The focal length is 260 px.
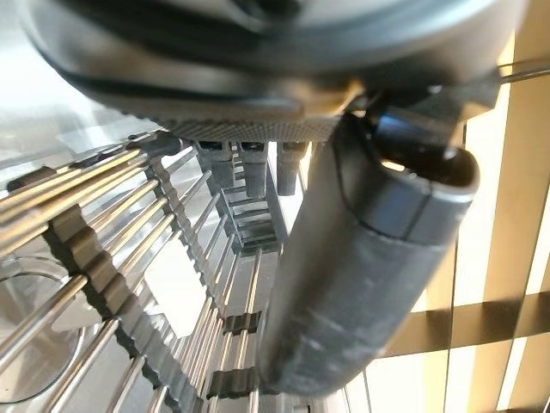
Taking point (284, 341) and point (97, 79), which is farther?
point (284, 341)

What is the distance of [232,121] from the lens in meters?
0.065

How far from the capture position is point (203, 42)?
4.2cm

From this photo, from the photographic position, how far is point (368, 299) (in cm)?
5.3

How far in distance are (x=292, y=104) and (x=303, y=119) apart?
0.035 feet

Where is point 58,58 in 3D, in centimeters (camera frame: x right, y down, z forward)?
(-4.0, -2.7, 4.5)

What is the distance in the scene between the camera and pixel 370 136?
0.053 meters

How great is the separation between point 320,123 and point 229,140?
0.034 m

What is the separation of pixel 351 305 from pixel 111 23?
65mm

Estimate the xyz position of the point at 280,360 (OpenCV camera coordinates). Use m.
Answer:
(-0.002, 0.040, 0.073)

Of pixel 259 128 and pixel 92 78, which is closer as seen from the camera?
pixel 92 78

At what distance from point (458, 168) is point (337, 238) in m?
0.029

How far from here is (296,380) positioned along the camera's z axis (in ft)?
0.239

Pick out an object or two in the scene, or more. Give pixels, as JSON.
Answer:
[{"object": "tines", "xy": [137, 224]}]

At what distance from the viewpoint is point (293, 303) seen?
6.4cm

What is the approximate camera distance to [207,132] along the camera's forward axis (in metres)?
0.077

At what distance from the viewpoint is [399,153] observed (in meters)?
0.055
